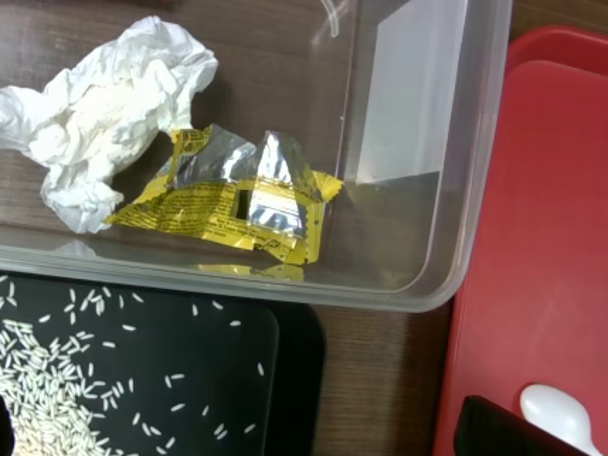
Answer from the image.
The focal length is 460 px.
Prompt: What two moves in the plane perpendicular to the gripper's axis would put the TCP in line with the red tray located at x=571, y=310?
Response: right by 204 millimeters; down by 80 millimeters

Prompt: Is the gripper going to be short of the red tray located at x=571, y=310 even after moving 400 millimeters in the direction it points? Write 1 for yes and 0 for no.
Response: 0

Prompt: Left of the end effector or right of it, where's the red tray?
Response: right

